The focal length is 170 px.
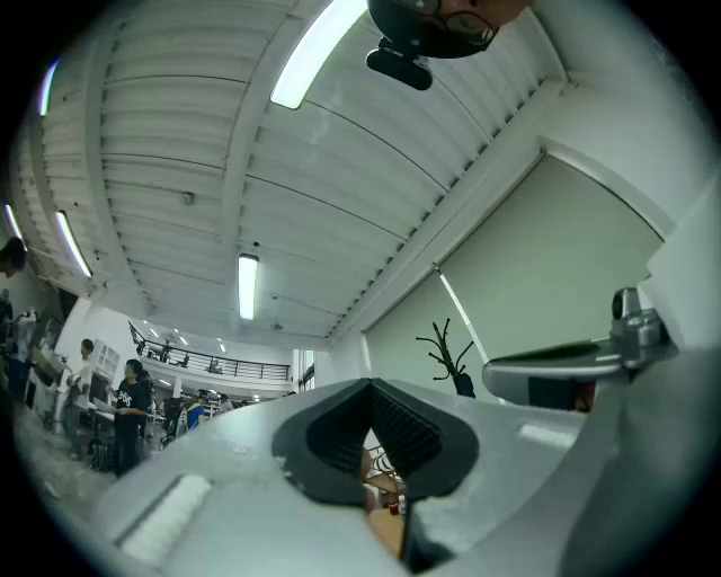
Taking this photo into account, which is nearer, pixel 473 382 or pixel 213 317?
pixel 473 382

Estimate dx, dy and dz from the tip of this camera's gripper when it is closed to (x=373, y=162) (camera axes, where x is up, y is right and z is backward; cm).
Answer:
(111.6, 4.8, -107.6)

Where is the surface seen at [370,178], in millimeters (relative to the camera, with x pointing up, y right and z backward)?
(976, 30, -1288)

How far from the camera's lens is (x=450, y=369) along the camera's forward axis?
3.177ft

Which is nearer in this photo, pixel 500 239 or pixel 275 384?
pixel 500 239

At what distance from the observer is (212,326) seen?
2.376 m

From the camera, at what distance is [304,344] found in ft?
10.534

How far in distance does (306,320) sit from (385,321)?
1.403 m

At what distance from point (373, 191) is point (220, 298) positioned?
2507 mm

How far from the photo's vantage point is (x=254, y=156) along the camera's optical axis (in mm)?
960

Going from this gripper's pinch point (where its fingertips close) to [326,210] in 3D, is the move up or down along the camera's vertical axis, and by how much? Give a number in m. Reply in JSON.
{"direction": "up", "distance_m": 0.822}

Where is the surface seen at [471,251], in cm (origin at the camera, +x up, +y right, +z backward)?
(41.4, 105.4, -152.8)

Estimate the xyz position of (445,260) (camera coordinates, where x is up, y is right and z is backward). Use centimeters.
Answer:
(36.0, 88.4, -178.6)

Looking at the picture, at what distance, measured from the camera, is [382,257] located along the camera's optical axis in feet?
6.670

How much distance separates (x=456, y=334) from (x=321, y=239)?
165.3cm

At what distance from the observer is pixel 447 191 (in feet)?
4.708

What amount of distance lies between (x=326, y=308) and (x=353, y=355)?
0.884 metres

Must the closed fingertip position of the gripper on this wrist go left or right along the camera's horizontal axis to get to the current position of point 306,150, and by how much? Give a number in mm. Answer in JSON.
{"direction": "left", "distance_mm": 462}

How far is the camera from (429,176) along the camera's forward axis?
1314 millimetres

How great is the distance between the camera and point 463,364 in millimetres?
1353

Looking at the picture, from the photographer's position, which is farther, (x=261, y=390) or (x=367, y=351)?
(x=261, y=390)

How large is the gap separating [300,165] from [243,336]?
2910 millimetres

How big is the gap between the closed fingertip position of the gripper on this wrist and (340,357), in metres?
3.133

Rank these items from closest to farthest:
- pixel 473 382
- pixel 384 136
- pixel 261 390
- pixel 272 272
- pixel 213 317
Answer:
pixel 384 136, pixel 473 382, pixel 272 272, pixel 213 317, pixel 261 390

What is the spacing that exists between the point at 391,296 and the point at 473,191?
1539 millimetres

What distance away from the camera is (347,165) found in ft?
3.854

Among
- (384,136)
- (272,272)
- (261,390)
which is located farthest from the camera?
(261,390)
